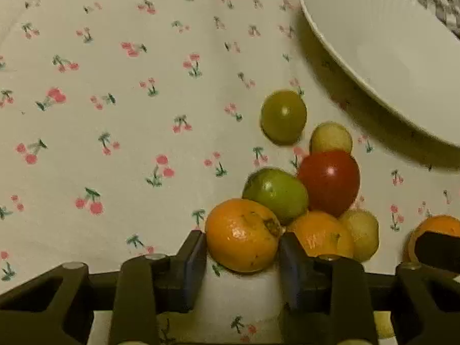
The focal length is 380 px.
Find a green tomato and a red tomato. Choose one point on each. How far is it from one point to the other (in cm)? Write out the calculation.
Green tomato: at (283, 116), depth ≈ 21.9 cm
Red tomato: at (331, 175), depth ≈ 19.8 cm
Difference in the image plane ≈ 4.1 cm
Depth difference = 21.9 - 19.8 = 2.1 cm
Distance = √(difference in the image plane² + depth difference²) = √(4.1² + 2.1²) = 4.6 cm
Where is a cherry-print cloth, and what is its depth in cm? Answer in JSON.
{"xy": [52, 95], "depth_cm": 19.5}
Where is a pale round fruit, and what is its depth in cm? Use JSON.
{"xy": [359, 221], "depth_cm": 19.4}
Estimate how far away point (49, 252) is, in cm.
15.1
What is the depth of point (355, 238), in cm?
19.1
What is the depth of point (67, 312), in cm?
7.0
